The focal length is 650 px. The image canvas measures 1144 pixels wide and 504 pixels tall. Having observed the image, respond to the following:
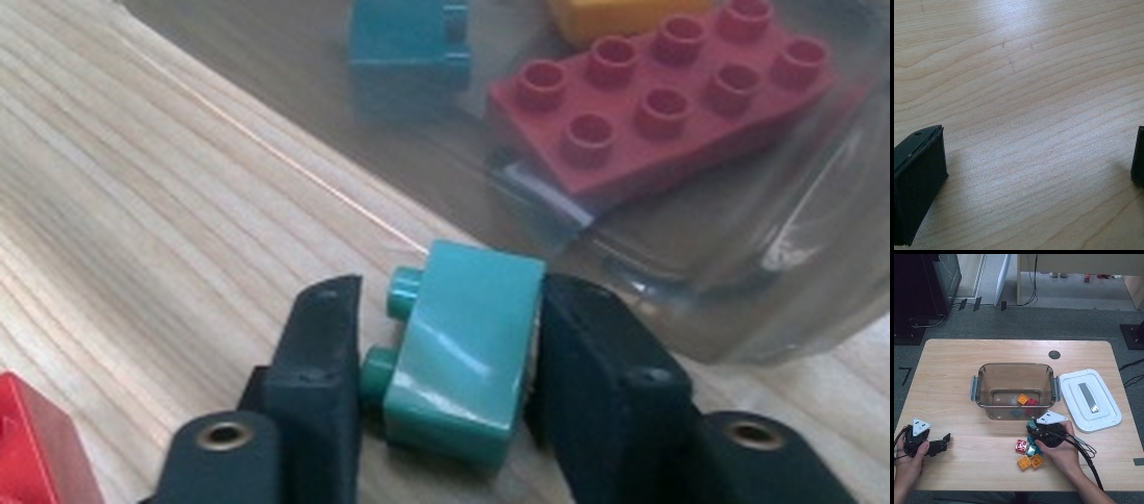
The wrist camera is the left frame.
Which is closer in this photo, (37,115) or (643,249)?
(643,249)

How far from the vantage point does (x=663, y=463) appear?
70 mm

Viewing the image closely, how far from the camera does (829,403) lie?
0.366ft

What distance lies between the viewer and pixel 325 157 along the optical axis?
0.141m

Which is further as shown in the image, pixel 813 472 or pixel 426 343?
pixel 426 343

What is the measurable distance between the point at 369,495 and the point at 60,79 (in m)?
0.128

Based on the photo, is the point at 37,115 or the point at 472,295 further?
the point at 37,115

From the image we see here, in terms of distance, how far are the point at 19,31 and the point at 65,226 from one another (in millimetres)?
72

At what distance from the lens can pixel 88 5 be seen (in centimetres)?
17.2

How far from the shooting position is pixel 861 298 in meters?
0.105

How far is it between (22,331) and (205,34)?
85mm

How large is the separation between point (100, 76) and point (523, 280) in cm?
12.4

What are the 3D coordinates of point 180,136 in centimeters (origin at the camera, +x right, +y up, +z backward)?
(-6.0, 2.6, -14.4)

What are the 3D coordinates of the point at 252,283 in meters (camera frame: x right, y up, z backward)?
(-0.037, -0.006, -0.123)

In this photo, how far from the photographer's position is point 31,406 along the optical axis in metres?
0.091

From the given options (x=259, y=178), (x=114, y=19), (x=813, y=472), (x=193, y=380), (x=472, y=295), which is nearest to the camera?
(x=813, y=472)

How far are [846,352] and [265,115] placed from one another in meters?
0.125

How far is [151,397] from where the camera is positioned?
0.109 m

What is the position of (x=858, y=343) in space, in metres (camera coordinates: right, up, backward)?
(0.072, -0.016, -0.118)

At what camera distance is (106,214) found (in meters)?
0.132

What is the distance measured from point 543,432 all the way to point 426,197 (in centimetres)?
5.4

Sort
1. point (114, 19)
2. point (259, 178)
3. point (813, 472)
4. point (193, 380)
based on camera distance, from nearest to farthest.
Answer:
1. point (813, 472)
2. point (193, 380)
3. point (259, 178)
4. point (114, 19)

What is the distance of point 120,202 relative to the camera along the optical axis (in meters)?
0.133
